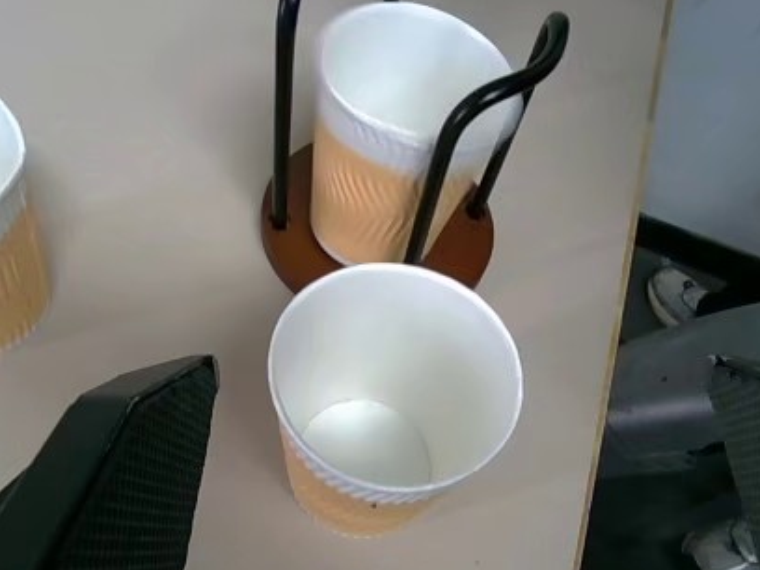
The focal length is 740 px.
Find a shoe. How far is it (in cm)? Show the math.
Position in the image: (675, 295)
Endpoints: (658, 316), (686, 277)
Size in the image = √((686 - 658)² + (316 - 277)²) = 48 px
Actual size ≈ 7.0 cm
Distance = focal length · actual size / size in the image = 740 · 7.0 / 48 = 107.9 cm
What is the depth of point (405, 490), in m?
0.196
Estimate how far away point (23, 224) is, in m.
0.246
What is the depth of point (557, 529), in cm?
28.8
